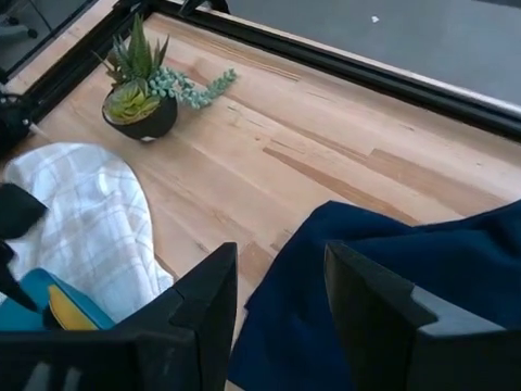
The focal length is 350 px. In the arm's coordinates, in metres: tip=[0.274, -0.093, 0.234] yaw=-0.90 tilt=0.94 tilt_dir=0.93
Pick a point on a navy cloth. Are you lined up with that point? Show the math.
Navy cloth: pixel (468, 259)
Where the gripper would land, going straight down: (357, 353)
Error right in the picture: about 0.101 m
Error up in the picture: about 0.064 m
Picture right, in the arm's axes = (cos(yaw), sin(yaw)) = (cos(-0.90), sin(-0.90)) = (0.622, -0.783)
Picture up, in the arm's axes = (-sin(yaw), cos(yaw)) = (0.783, 0.622)
Move = error right * picture right + error up * picture up = 0.101 * (0.622, -0.783) + 0.064 * (0.783, 0.622) = (0.113, -0.039) m
New position = tip + move = (0.274, -0.093) + (0.113, -0.039) = (0.387, -0.132) m
Distance to move = sqrt(0.113^2 + (-0.039)^2) = 0.120 m
Lined up (within 0.02 m)? 0.120 >= 0.02, so no
